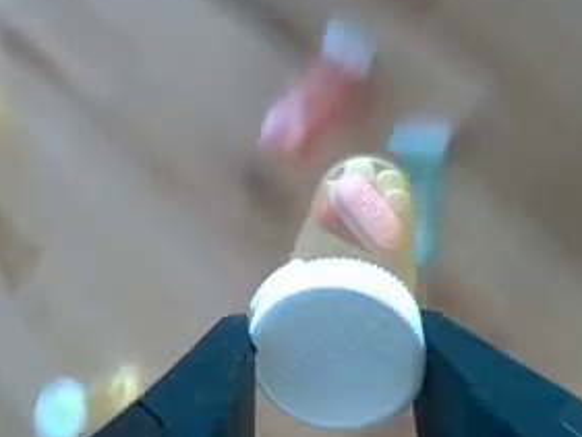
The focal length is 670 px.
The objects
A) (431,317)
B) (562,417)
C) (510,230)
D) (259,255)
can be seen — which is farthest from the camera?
(259,255)

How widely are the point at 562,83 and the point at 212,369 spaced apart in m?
0.27

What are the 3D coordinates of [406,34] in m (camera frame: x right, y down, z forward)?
(0.057, -0.090, 0.331)

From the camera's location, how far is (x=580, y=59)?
30.6cm

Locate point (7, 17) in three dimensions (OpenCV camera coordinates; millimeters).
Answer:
(-176, -125, 413)

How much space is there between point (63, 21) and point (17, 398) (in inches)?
9.03

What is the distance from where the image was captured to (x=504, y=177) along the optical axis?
1.033ft

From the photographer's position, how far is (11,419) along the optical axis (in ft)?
1.32

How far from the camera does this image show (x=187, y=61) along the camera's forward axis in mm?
371

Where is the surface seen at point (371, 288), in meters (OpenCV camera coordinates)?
(0.011, 0.010, 0.091)

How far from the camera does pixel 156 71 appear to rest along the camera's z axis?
0.38 meters

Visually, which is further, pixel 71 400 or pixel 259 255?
pixel 259 255

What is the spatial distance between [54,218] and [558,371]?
0.938ft

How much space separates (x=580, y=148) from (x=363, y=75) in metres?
0.11

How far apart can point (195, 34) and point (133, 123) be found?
0.06 metres

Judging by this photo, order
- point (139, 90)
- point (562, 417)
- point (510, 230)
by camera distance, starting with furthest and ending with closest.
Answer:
point (139, 90) → point (510, 230) → point (562, 417)

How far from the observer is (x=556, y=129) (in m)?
0.31

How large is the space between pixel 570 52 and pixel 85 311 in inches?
11.38

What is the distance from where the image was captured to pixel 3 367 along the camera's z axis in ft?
1.33

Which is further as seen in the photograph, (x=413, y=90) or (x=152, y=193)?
(x=152, y=193)

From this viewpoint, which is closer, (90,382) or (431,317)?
(431,317)

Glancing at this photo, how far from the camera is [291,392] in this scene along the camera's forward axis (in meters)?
0.10

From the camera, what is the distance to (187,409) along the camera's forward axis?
0.07 m
